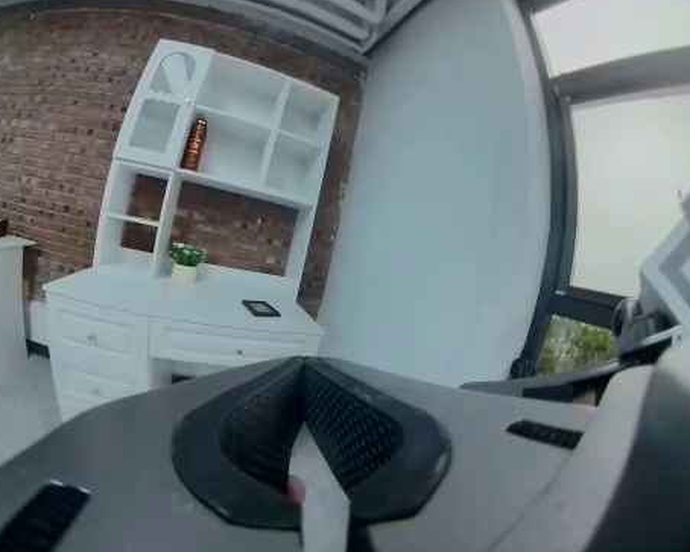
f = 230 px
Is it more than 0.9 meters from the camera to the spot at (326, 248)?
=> Yes
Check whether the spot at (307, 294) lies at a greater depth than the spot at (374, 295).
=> Yes
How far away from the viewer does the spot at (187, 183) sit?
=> About 1.0 meters
